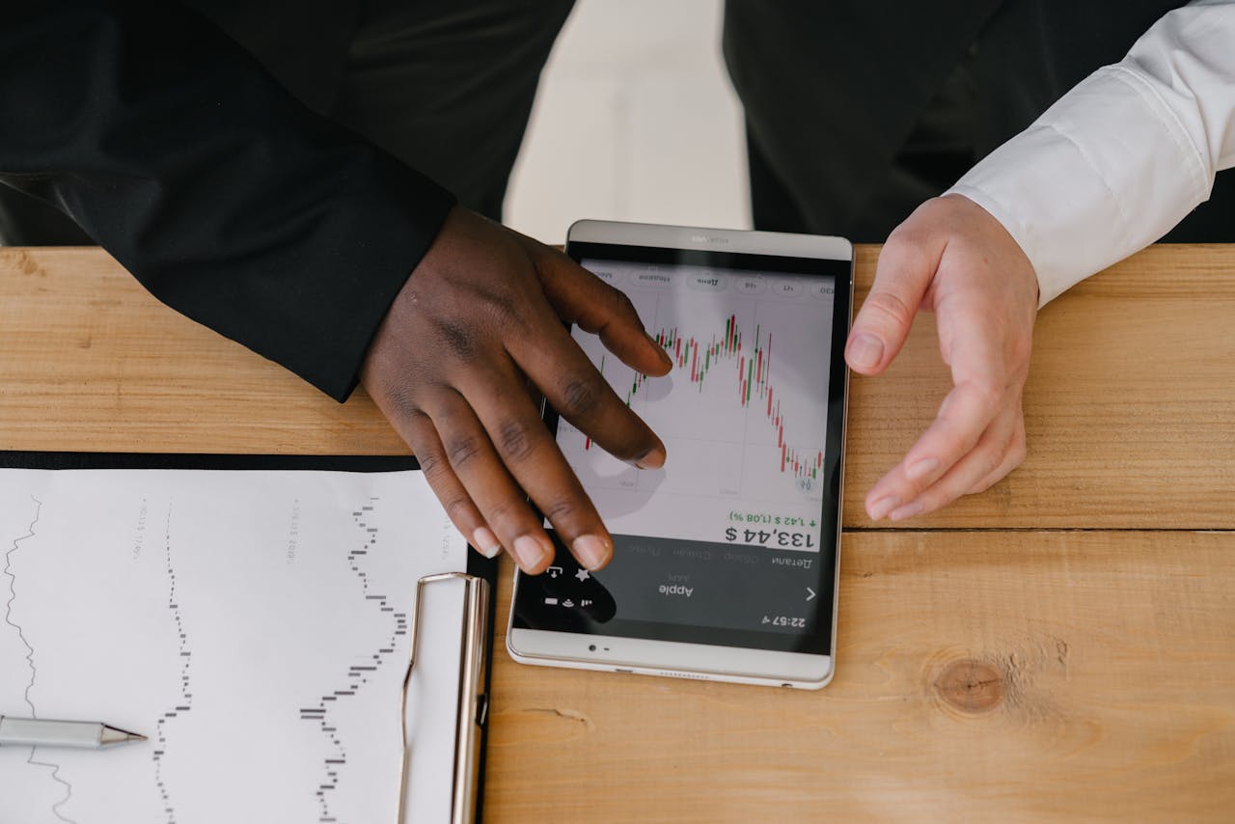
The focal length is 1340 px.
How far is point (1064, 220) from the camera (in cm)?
56.7
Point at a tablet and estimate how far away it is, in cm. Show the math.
Position in the image: (718, 472)
Edge pixels: (673, 675), (751, 232)
Span in the image = √((751 − 673)² + (675 − 232)²) = 450 px
Real span ≈ 18.8 cm
Depth = focal length × real span ÷ span in the image = 1340 × 18.8 ÷ 450 = 56.0 cm
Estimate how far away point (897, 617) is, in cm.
54.0
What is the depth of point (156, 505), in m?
0.563
